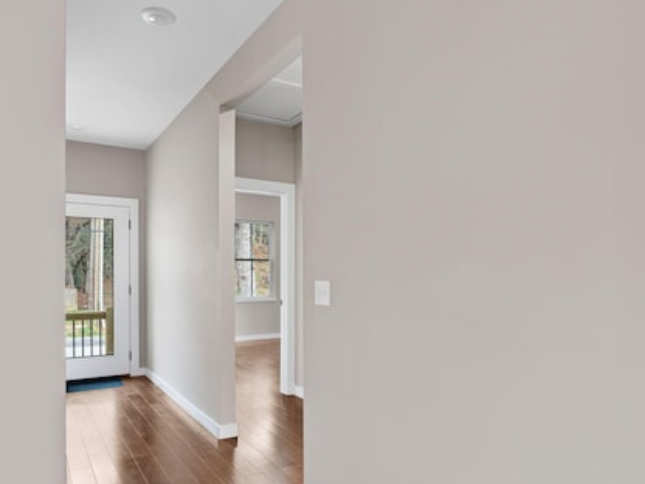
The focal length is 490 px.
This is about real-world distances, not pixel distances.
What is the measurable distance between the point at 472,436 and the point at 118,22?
2821mm

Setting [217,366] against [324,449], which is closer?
[324,449]

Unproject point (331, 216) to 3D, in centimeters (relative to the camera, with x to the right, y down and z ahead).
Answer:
(4, -12, 231)

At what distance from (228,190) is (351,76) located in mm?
1669

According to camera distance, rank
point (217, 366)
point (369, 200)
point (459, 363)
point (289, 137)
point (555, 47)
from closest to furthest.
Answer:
point (555, 47)
point (459, 363)
point (369, 200)
point (217, 366)
point (289, 137)

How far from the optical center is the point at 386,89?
199cm

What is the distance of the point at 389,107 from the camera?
1.97 meters

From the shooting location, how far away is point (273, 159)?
4854 millimetres

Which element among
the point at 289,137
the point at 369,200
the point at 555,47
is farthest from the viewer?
the point at 289,137

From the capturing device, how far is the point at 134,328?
552cm

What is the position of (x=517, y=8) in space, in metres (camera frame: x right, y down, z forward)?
(0.57, -0.68, 1.50)

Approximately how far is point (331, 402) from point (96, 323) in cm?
398

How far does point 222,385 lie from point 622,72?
3.13 meters

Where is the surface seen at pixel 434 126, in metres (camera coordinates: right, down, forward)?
(0.39, -0.40, 1.76)

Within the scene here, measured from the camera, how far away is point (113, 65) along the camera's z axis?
11.2 ft

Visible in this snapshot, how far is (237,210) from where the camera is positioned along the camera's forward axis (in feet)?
27.4

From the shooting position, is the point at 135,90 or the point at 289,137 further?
the point at 289,137

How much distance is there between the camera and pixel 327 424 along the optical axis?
7.57 ft

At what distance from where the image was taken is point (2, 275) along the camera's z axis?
59.0 inches

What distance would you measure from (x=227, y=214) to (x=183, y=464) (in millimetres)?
1724

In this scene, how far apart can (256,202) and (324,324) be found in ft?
21.0

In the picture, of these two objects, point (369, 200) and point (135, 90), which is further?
point (135, 90)

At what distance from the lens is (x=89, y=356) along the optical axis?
5.27 meters
